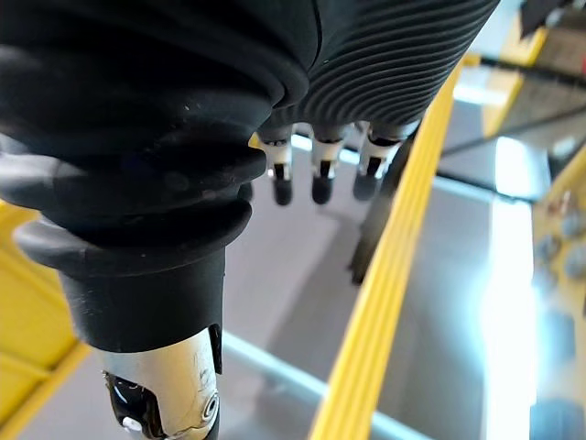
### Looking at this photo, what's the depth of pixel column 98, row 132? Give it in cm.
4.9 centimeters

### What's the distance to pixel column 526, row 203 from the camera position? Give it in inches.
40.5 inches

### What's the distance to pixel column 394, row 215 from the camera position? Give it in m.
0.512 meters

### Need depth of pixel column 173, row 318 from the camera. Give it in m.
0.071 meters

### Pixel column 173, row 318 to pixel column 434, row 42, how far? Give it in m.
0.095 meters

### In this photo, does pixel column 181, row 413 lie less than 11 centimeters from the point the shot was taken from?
Yes

